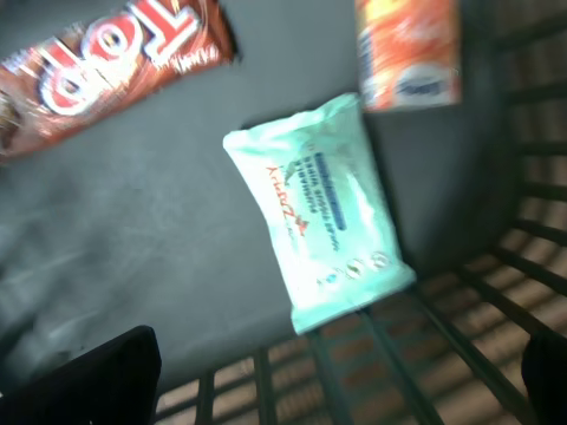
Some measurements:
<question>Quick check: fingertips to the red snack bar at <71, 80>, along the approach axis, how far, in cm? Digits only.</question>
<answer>13.7</answer>
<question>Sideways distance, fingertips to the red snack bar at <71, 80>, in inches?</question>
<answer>left 5.5</answer>
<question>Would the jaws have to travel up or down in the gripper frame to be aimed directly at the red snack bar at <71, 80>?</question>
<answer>up</answer>
